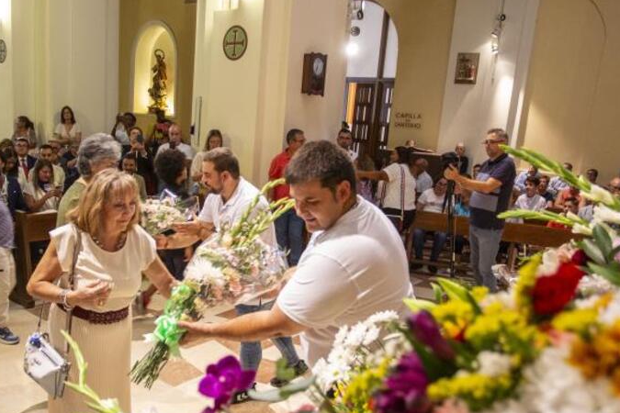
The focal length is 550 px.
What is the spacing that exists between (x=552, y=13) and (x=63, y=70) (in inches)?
365

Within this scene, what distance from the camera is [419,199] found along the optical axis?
827 centimetres

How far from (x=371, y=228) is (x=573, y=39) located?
11.1 metres

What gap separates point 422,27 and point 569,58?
9.73ft

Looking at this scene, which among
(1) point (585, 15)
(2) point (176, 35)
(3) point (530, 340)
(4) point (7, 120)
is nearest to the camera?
(3) point (530, 340)

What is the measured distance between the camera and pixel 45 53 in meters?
9.20

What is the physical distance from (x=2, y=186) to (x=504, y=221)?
17.0ft

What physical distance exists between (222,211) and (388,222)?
65.8 inches

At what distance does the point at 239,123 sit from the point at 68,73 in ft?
14.1

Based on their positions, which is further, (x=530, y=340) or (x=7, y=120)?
(x=7, y=120)

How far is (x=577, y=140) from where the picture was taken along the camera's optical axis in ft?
38.2

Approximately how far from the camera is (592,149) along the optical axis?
1159 cm

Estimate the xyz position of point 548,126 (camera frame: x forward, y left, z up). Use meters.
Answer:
(11.82, -4.69, 1.55)

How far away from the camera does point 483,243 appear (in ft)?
19.6

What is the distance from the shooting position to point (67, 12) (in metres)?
9.19

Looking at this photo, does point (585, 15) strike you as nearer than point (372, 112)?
Yes

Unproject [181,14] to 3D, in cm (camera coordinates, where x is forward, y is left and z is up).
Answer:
(1396, 326, 477)

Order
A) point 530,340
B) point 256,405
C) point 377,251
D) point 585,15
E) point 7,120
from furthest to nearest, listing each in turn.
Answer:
point 585,15, point 7,120, point 256,405, point 377,251, point 530,340

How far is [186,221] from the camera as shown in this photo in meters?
3.20

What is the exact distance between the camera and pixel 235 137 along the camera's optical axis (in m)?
6.83

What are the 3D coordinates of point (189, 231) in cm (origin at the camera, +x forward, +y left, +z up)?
(323, 73, -15)

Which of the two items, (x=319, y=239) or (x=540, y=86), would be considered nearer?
(x=319, y=239)

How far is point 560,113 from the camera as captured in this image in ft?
38.5
